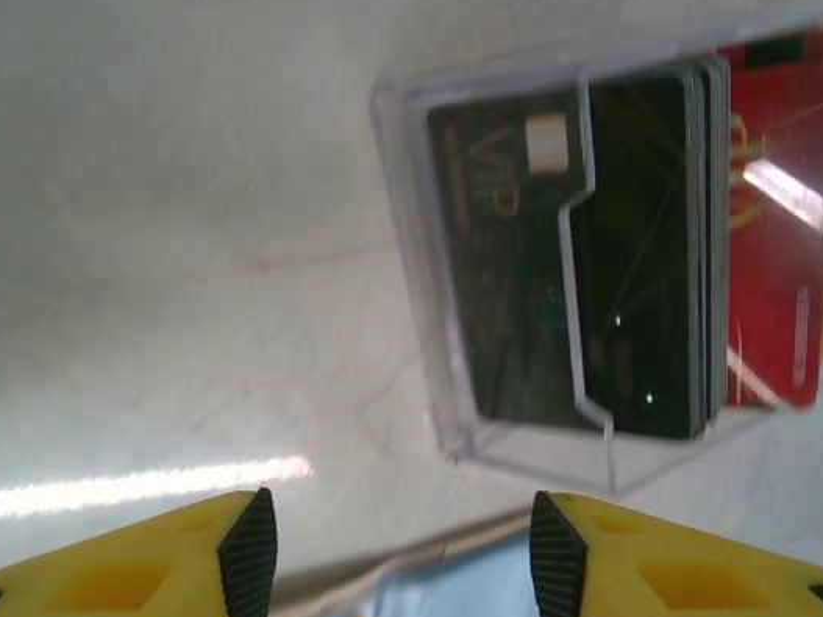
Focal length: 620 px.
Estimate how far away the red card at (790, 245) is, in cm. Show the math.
Real size ≈ 9.1 cm
Opposite edges: (787, 38), (793, 407)
Size in pixels = √((793 − 787)² + (407 − 38)²) = 369 px
Distance = focal length × real size / size in pixels = 620 × 9.1 / 369 = 15.3 cm
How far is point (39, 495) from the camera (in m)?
0.119
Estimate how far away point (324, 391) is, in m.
0.150
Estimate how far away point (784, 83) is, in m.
0.131
